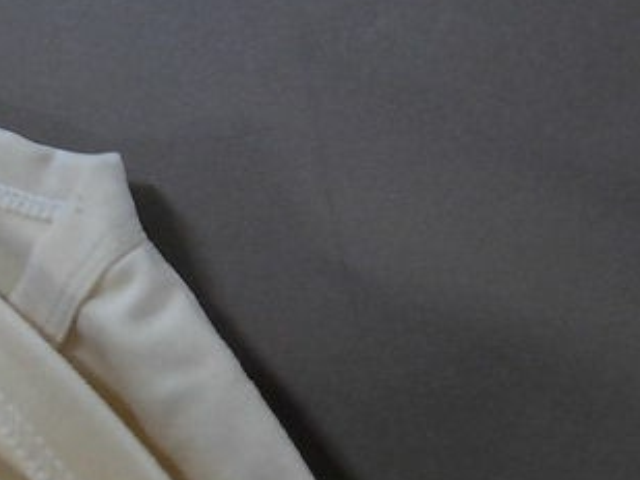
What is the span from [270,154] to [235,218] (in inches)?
0.61

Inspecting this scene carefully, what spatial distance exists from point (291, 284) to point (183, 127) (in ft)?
0.14

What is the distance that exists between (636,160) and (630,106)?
0.01m

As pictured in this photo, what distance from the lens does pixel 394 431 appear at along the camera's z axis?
0.19m

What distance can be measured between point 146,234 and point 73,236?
1.7 centimetres

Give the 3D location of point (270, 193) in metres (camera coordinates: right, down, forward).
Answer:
(-0.010, -0.010, 0.203)

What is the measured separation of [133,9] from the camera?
21.7 cm

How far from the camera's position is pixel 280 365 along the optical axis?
198mm

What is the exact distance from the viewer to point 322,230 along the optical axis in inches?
7.84

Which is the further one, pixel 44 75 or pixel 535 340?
pixel 44 75

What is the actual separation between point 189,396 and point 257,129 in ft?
0.19

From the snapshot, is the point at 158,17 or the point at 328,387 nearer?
the point at 328,387

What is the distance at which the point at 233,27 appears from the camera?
0.21 metres

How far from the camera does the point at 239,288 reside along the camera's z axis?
0.20 meters

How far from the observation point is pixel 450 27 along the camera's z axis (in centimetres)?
19.5

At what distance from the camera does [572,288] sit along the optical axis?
0.18m

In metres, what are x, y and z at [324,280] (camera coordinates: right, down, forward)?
(0.001, 0.008, 0.198)

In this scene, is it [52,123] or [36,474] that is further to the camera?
[52,123]

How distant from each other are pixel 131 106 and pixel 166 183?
0.064 ft

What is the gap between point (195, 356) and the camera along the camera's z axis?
0.658ft

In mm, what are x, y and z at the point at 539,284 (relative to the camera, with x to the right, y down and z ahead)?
(42, 9, 185)
